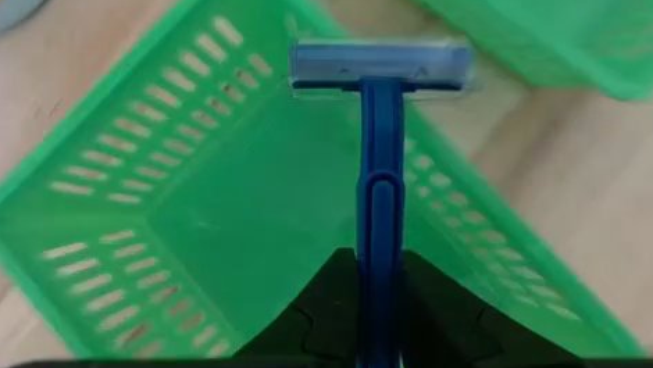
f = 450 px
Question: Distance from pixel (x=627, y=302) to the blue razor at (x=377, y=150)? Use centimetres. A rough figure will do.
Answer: The distance is about 13 centimetres.

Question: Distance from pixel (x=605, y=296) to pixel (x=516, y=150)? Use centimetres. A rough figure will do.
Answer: The distance is about 6 centimetres.

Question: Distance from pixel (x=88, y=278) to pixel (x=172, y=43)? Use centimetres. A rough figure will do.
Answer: The distance is about 8 centimetres.

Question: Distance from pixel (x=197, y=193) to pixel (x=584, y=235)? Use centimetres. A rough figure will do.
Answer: The distance is about 14 centimetres.

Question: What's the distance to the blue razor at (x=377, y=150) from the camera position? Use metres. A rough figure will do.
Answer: 0.09 metres from the camera.

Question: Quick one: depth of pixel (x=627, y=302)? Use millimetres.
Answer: Estimated at 156 millimetres.

